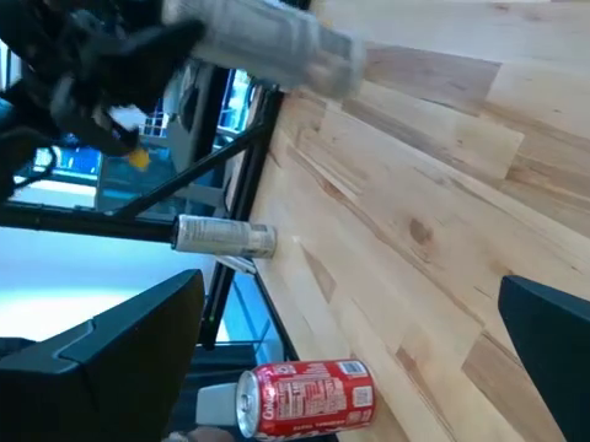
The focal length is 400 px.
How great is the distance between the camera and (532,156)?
0.265m

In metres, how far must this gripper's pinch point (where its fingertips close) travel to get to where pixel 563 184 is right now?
0.209

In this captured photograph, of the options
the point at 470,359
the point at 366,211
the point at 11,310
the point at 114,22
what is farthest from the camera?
the point at 11,310

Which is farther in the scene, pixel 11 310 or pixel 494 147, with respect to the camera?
pixel 11 310

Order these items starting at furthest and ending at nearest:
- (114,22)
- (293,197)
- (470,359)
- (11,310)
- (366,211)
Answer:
(11,310)
(293,197)
(366,211)
(114,22)
(470,359)

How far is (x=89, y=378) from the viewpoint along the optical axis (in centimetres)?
6.2

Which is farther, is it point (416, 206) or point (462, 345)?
point (416, 206)

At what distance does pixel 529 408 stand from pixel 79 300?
3293 millimetres

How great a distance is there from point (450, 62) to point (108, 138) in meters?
0.287

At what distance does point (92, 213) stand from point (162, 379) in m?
0.748

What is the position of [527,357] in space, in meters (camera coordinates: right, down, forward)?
(0.056, 0.033, 0.092)

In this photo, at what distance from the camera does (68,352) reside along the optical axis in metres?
0.063

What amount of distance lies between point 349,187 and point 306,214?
11.3 cm

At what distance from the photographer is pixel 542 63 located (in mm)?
265

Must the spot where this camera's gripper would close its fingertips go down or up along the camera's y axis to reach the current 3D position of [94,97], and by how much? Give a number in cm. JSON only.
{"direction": "up", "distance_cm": 10.2}

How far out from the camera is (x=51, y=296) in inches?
115.91

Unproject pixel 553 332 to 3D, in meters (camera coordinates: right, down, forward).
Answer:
(0.057, 0.024, 0.083)

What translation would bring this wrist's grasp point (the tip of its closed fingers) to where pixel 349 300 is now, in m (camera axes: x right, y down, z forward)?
(0.045, 0.071, 0.341)

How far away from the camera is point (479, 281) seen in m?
0.291

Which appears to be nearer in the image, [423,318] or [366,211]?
[423,318]

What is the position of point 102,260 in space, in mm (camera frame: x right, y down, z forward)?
(-1470, 307, 3144)

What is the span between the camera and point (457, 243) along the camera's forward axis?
1.035 feet

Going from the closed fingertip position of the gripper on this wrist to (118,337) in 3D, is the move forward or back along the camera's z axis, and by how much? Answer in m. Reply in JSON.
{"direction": "back", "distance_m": 0.039}

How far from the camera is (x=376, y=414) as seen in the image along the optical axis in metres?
0.382

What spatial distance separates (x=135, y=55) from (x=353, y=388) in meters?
0.332

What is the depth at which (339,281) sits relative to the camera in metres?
0.473

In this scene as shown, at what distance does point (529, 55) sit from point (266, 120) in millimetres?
519
